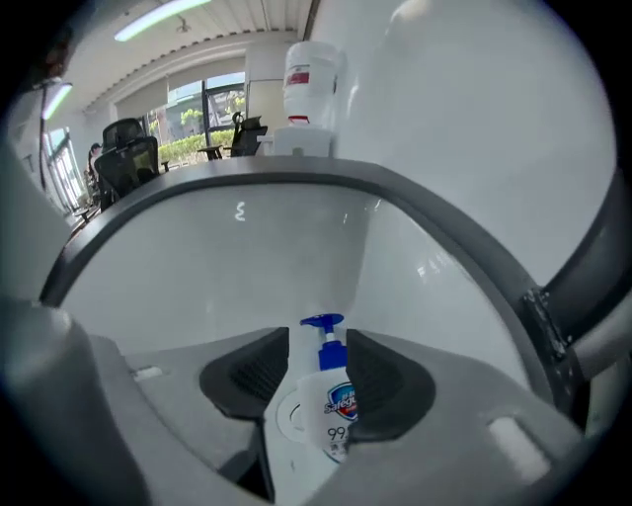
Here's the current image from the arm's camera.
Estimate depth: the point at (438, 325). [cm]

Approx. 8.1 centimetres

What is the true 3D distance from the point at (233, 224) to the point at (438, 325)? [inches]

Approx. 8.6 inches

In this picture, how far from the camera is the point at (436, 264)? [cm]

Approx. 9.4 centimetres

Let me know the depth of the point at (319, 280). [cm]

Approx. 17.4 centimetres

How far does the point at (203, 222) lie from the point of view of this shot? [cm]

Approx. 15.0 centimetres

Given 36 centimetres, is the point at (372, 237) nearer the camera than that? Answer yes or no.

Yes

